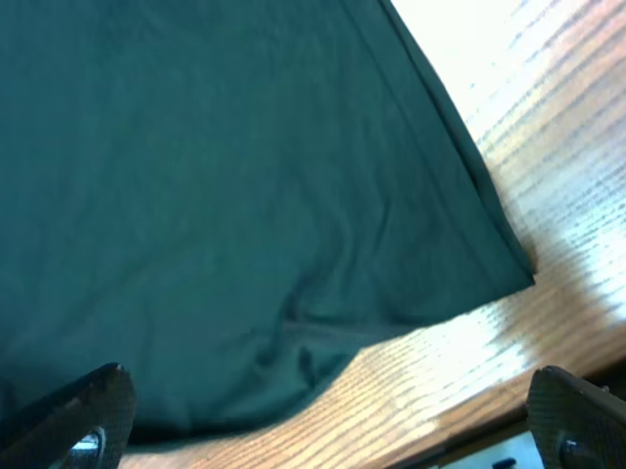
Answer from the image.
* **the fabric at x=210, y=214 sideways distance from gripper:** 3 in left.
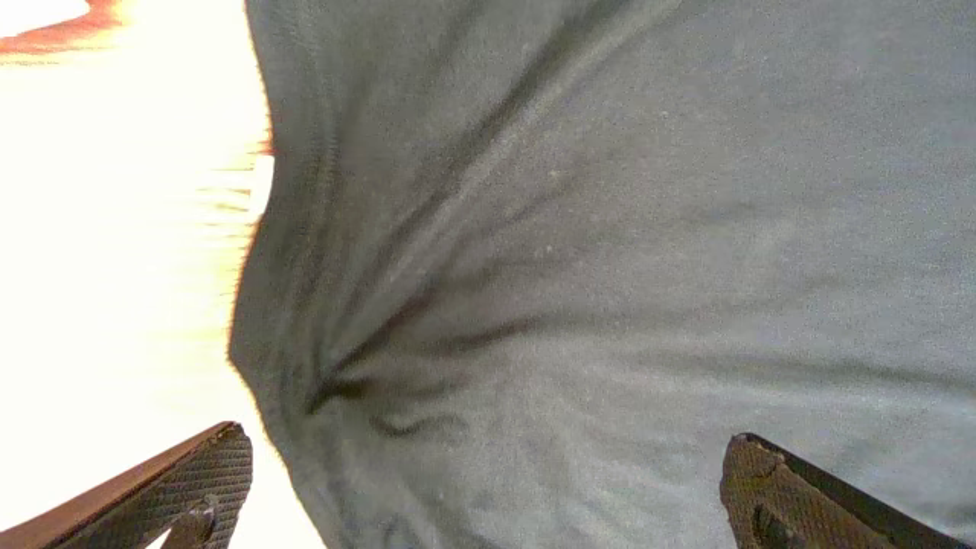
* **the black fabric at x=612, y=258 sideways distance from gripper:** 2 in right.
